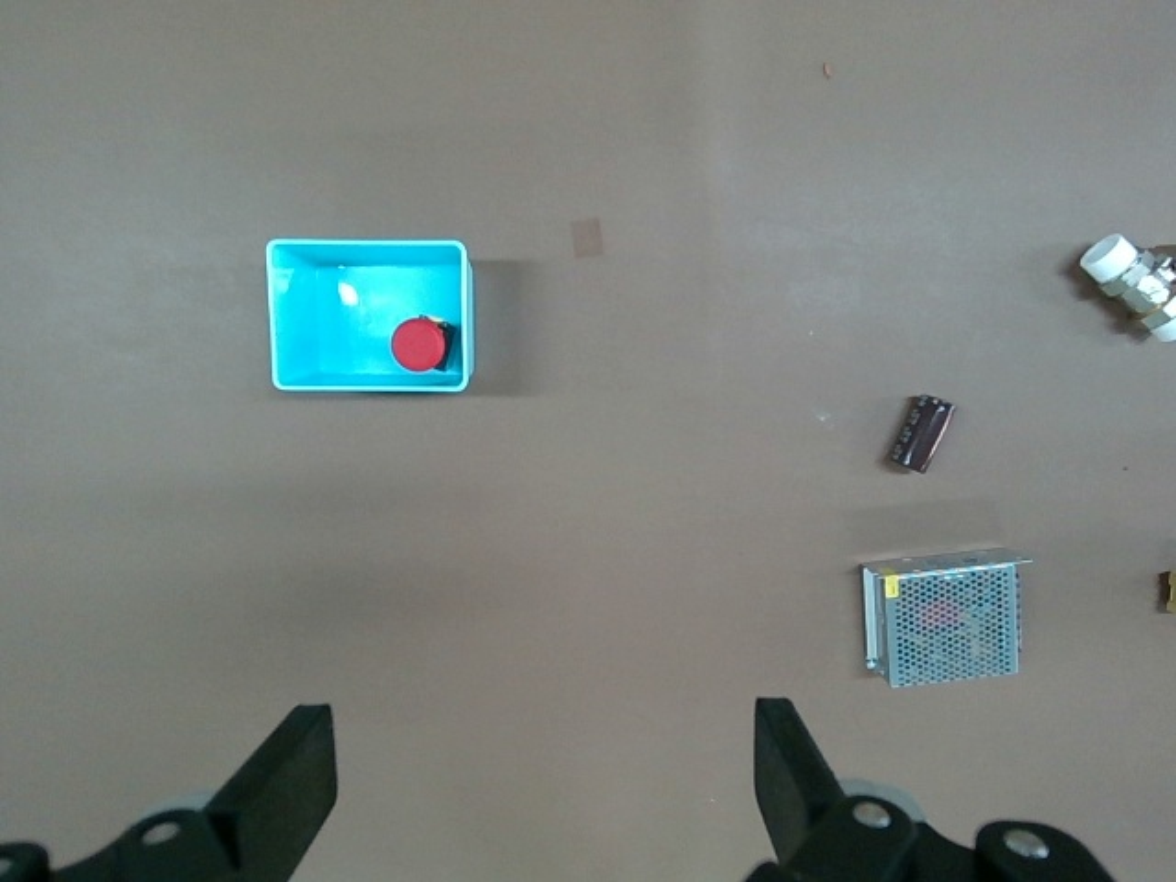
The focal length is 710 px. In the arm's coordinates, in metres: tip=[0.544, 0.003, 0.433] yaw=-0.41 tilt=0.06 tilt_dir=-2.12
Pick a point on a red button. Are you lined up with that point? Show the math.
Red button: pixel (418, 340)
Going straight down, the gripper lands at: (585, 447)
Gap right in the image ≈ -0.116 m
Gap up in the image ≈ 0.091 m
Image right, in the arm's axes = (cos(yaw), sin(yaw)) = (cos(-0.41), sin(-0.41)) = (0.917, -0.399)
Image up, in the arm's axes = (-sin(yaw), cos(yaw)) = (0.399, 0.917)
Move = gap right × image right + gap up × image up = -0.116 × (0.917, -0.399) + 0.091 × (0.399, 0.917) = (-0.070, 0.130) m
New position = tip + move = (0.544, 0.003) + (-0.070, 0.130) = (0.474, 0.133) m
Distance to move = √((-0.070)² + 0.130²) = 0.148 m
Lined up (within 0.02 m)? 0.148 ≥ 0.02, so no
